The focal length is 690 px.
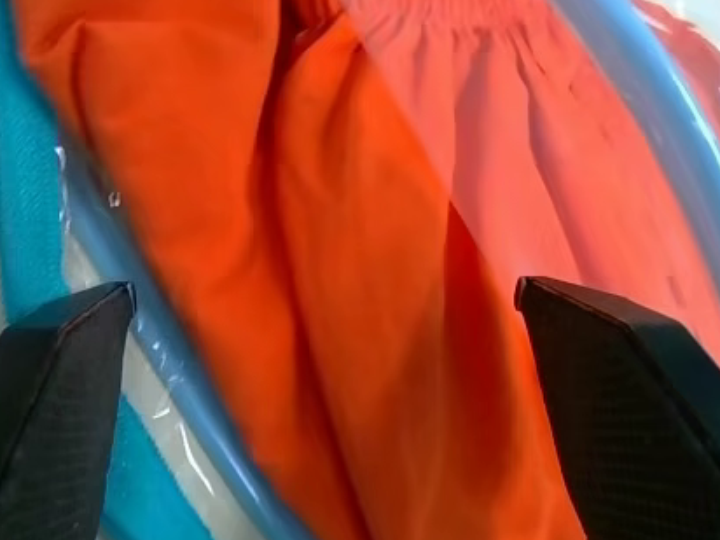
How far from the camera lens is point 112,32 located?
0.09 meters

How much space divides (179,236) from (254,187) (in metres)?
0.01

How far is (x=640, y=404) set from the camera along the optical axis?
7.4cm

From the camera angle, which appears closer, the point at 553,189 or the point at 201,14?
the point at 201,14

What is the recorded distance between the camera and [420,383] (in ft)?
0.34

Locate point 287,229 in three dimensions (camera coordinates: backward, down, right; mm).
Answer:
(-104, -6, -11)

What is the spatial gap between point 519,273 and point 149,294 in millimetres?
63

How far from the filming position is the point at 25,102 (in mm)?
92

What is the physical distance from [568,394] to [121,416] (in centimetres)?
6.0

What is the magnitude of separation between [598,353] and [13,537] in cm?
6.4

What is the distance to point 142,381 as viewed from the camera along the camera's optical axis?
97 millimetres

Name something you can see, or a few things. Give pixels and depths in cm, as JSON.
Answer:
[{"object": "orange cloth", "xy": [451, 198], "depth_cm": 11.9}]

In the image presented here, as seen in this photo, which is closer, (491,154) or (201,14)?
(201,14)

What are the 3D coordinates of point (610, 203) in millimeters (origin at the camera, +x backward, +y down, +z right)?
(-143, -13, 50)

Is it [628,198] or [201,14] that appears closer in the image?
[201,14]

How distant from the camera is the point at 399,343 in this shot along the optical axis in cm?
10.3

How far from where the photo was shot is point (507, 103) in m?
0.14

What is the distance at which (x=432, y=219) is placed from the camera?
0.11 meters
